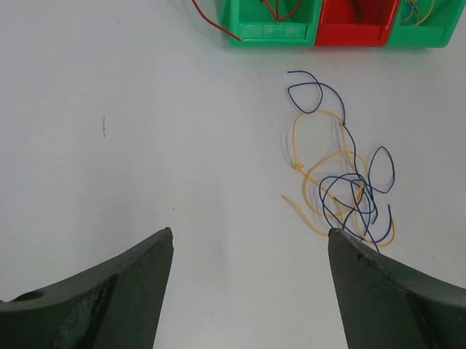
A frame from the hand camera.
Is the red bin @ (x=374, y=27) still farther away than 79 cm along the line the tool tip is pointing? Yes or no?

no

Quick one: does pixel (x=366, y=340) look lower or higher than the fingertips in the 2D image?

In the 2D image, pixel (x=366, y=340) appears lower than the fingertips.

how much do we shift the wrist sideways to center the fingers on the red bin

Best guess: 17.6 cm right.

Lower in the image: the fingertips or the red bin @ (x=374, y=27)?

The fingertips are lower in the image.

